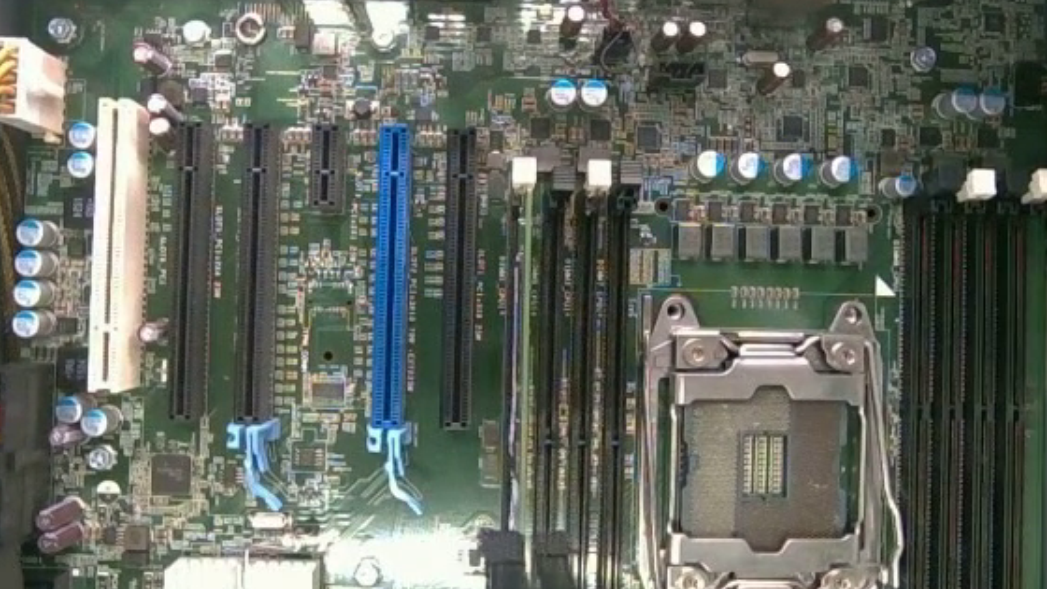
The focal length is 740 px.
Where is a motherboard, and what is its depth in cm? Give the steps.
Pixel: (638, 287)
Opposite edges: (31, 357), (1042, 335)
Apparent size = √((1042 - 31)² + (357 - 335)²) = 1011 px
Actual size ≈ 31.8 cm
Distance from the camera = focal length × actual size / apparent size = 740 × 31.8 / 1011 = 23.3 cm
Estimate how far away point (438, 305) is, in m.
0.229
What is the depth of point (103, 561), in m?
0.225
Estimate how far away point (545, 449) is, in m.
0.226
